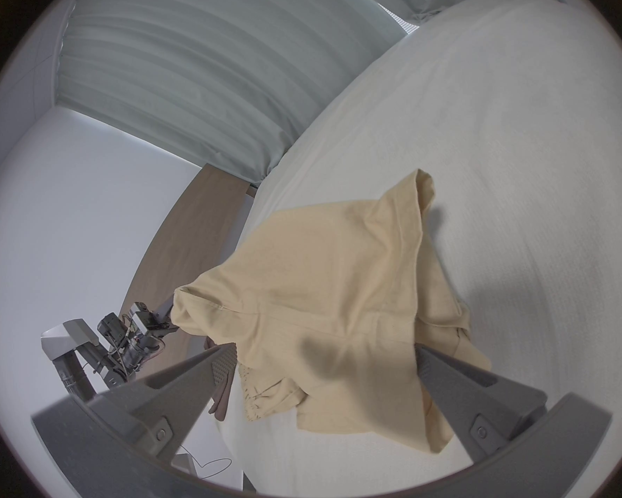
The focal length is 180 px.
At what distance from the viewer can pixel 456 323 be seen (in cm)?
8.7

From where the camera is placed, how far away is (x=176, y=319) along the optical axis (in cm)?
27.3

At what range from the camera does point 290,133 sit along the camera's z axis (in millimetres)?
1056

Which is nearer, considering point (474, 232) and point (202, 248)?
point (474, 232)

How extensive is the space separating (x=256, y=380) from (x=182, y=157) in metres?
1.60

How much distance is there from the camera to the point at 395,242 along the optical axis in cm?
11.7

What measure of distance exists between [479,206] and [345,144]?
0.35m

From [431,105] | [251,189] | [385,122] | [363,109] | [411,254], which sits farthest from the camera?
[251,189]

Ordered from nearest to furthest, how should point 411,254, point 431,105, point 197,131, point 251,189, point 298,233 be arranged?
point 411,254
point 298,233
point 431,105
point 197,131
point 251,189

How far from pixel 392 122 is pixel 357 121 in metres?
0.16

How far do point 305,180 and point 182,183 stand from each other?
1.16 m

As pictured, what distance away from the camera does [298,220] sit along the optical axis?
167mm

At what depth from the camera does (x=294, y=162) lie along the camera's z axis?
2.508 ft

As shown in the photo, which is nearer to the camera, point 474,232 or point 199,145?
point 474,232

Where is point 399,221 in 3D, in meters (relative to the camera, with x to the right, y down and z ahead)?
(0.059, -0.019, 0.113)

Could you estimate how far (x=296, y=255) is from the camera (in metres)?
0.17

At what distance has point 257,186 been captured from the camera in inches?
55.63

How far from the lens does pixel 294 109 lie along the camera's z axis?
3.049 ft

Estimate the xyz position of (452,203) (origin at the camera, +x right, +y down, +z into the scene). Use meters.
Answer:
(0.127, -0.042, 0.134)

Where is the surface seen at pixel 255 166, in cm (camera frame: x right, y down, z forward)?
(-42.1, -61.8, 128.0)

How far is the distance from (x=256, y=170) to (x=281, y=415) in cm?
143.7

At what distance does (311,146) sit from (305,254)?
2.054 ft

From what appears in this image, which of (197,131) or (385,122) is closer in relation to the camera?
(385,122)
